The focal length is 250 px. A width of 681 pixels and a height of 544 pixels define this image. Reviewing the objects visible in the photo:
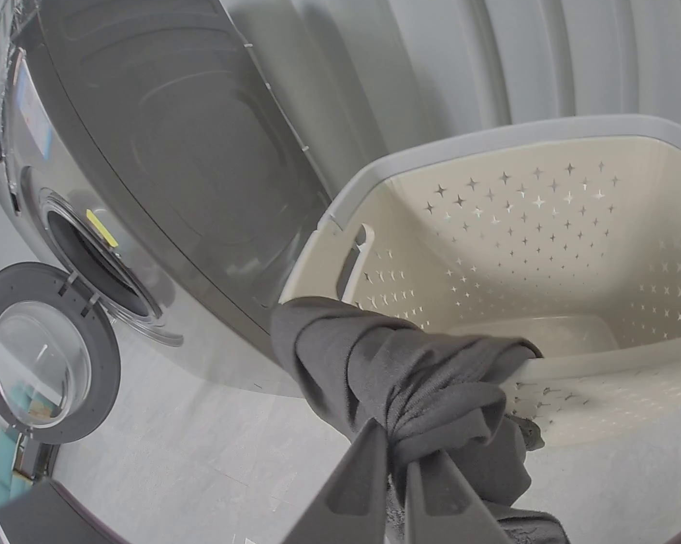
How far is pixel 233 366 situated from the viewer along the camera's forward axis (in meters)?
0.489

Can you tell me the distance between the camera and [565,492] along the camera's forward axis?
17.3 centimetres

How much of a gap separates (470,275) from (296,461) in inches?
19.15

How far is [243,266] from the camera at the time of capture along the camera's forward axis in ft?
1.205

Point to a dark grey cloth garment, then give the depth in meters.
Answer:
(410, 378), 0.081 meters

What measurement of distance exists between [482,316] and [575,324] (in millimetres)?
174

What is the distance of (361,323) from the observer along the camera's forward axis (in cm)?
11.6

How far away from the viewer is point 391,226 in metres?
0.320

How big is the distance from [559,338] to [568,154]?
11.90 inches

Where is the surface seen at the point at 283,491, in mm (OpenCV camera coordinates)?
(-133, 425, 395)

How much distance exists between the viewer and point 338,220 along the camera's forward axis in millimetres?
254

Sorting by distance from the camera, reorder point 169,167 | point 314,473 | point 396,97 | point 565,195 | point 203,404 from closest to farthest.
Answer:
point 565,195 < point 169,167 < point 314,473 < point 396,97 < point 203,404

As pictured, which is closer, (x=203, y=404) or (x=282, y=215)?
(x=282, y=215)

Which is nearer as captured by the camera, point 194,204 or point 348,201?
point 348,201

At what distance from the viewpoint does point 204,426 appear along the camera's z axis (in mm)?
632

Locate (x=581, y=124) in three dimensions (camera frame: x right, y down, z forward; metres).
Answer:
(0.250, -0.170, 0.171)

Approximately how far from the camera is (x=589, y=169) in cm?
18.6

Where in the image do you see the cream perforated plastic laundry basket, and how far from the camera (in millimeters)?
(603, 206), 194 millimeters

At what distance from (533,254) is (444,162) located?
17.9 cm
